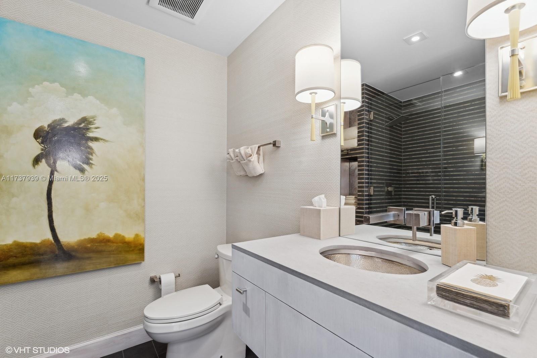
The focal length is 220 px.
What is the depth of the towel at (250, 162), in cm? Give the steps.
Endpoints: (251, 145), (251, 176)
Actual size ≈ 24.5 cm
Apparent size = 176 − 145 = 31 px
Depth = focal length × actual size ÷ apparent size = 220 × 24.5 ÷ 31 = 173.9 cm
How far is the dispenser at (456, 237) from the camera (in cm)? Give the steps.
Endpoints: (454, 208), (455, 265)
Actual size ≈ 18.2 cm
Apparent size = √((455 − 454)² + (265 − 208)²) = 57 px
Depth = focal length × actual size ÷ apparent size = 220 × 18.2 ÷ 57 = 70.2 cm
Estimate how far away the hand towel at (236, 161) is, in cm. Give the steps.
Endpoints: (230, 148), (241, 176)
Actual size ≈ 25.5 cm
Apparent size = √((241 − 230)² + (176 − 148)²) = 30 px
Depth = focal length × actual size ÷ apparent size = 220 × 25.5 ÷ 30 = 187.0 cm
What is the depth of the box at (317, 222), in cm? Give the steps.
Endpoints: (299, 224), (339, 224)
Actual size ≈ 20.7 cm
Apparent size = 339 − 299 = 40 px
Depth = focal length × actual size ÷ apparent size = 220 × 20.7 ÷ 40 = 113.8 cm
